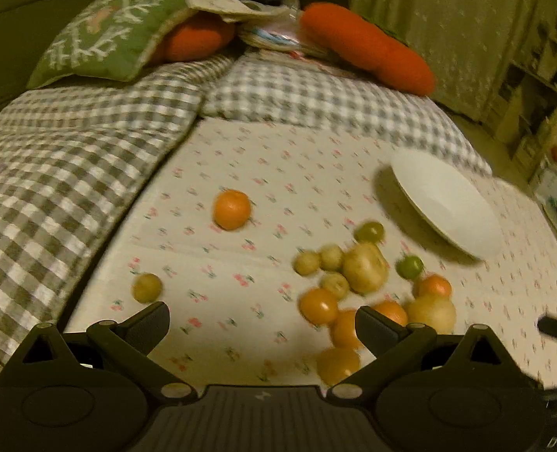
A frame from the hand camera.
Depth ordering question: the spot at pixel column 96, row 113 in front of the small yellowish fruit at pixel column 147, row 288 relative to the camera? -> nope
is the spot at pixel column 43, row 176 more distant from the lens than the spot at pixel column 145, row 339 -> yep
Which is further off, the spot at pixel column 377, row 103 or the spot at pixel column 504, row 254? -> the spot at pixel column 377, row 103
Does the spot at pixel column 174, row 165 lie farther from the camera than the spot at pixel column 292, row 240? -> yep
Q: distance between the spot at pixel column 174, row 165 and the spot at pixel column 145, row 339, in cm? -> ~31.7cm
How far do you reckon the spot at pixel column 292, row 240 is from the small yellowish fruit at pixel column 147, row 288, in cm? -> ~15.6cm
